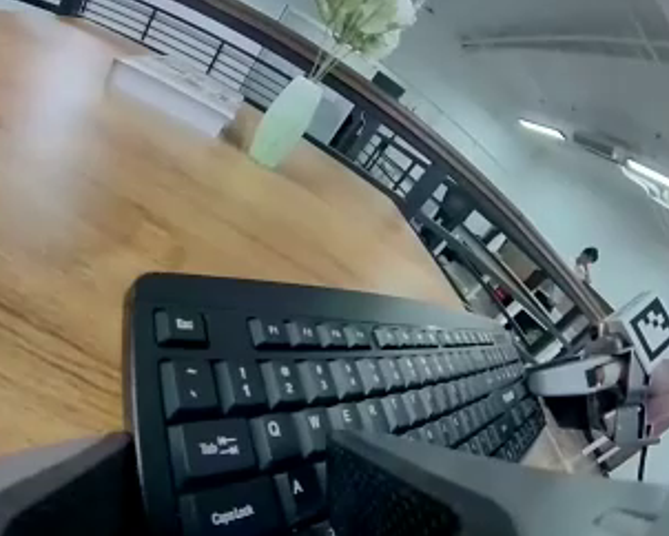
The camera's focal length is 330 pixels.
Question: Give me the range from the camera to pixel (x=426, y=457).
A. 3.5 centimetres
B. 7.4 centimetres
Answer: B

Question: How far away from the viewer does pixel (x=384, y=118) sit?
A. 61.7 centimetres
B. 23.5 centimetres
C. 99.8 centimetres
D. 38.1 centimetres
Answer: C

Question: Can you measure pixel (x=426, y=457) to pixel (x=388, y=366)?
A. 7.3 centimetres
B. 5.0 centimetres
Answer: A

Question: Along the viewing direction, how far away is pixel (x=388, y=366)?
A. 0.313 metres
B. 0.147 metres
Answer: B

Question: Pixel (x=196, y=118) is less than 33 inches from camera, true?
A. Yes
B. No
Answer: A

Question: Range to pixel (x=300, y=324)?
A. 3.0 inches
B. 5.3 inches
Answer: B

